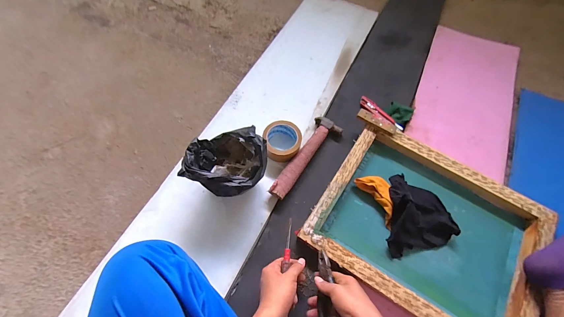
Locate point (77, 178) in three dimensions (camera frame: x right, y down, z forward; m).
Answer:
(-0.517, 0.050, 0.651)

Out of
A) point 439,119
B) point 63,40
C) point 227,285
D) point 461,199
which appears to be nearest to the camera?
point 227,285

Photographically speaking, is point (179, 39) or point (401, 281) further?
point (179, 39)

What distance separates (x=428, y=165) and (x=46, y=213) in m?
0.929

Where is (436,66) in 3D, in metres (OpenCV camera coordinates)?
(0.475, -0.284, 0.795)

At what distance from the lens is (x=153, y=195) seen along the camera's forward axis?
24.50 inches

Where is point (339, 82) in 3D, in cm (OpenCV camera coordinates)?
(17.0, -22.7, 76.6)

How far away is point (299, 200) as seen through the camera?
2.064 feet

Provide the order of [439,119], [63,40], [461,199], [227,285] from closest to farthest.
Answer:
[227,285] → [461,199] → [439,119] → [63,40]

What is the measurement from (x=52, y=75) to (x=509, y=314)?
1273 millimetres

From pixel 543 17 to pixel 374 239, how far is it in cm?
96.9

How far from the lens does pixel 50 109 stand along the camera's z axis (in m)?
0.722

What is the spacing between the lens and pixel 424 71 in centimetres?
79.5

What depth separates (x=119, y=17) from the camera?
2.832ft

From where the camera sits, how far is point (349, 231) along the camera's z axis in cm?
59.8

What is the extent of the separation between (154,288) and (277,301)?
197 mm

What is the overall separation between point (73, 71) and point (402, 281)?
1044 mm

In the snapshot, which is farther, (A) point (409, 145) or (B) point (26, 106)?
(B) point (26, 106)

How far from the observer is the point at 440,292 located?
0.547 m

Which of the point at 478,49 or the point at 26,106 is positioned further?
the point at 478,49

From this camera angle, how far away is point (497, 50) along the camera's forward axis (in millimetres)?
821

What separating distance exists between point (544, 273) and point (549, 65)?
0.706 meters

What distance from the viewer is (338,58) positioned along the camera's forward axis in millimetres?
812
